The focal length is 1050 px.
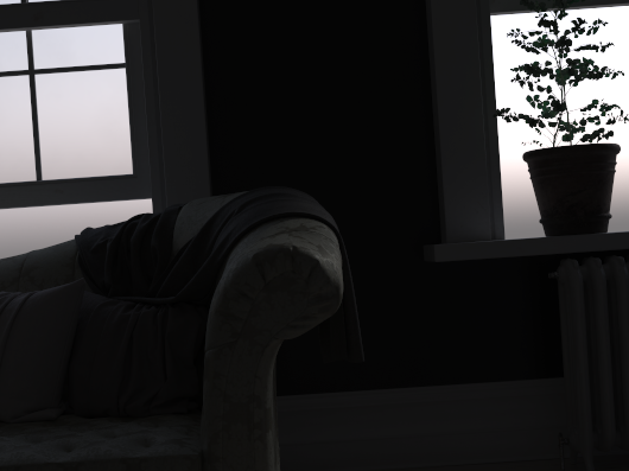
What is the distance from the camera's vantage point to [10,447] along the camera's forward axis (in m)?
2.79

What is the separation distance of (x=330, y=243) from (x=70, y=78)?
190 centimetres

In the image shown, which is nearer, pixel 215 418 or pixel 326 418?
pixel 215 418

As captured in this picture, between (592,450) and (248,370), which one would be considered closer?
(248,370)

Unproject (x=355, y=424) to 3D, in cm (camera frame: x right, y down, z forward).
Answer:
(17, 78, 434)

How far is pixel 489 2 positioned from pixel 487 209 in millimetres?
831

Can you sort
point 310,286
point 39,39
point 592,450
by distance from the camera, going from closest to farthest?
point 310,286 < point 592,450 < point 39,39

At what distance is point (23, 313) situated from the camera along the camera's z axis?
10.8 feet

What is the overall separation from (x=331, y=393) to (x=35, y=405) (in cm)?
149

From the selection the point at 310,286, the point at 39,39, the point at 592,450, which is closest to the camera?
the point at 310,286

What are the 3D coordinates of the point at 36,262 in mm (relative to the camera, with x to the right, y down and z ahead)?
(-994, 97, 3714)

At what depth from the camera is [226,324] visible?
106 inches

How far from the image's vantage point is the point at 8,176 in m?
4.30

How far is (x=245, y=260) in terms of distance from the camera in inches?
107

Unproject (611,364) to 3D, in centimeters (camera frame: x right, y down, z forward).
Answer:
(117, 51, 420)

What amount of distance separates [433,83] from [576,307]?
1.06 metres

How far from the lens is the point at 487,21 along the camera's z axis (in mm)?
4299

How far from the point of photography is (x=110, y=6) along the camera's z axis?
425cm

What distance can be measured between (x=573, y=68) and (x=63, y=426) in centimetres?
238

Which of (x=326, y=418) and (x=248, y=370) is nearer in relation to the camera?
(x=248, y=370)

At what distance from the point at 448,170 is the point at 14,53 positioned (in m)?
1.84

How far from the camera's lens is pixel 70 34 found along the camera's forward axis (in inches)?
170

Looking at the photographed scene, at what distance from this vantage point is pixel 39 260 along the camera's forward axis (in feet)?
12.2
